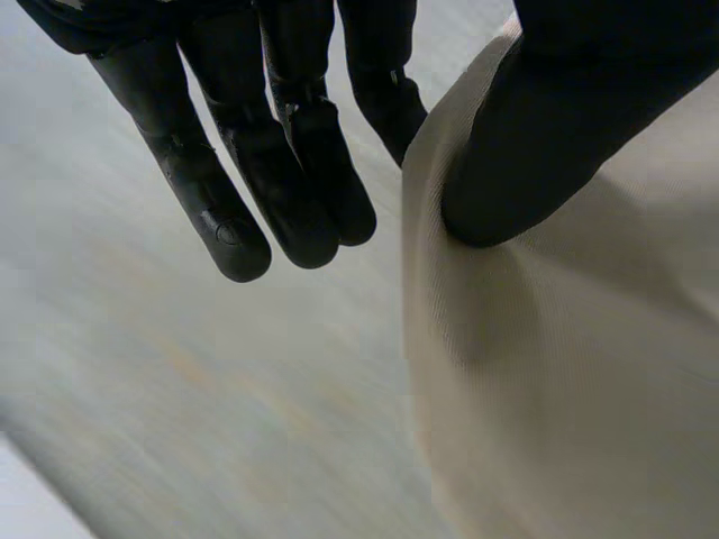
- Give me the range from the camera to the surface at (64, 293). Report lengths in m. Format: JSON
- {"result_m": 0.617}
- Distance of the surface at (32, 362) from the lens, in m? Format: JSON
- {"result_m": 0.601}
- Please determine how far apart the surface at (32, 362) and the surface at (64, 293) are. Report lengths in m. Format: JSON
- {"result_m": 0.101}
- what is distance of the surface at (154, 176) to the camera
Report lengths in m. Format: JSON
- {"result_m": 0.643}
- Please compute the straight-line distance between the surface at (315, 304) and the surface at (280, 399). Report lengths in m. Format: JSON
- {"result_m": 0.130}
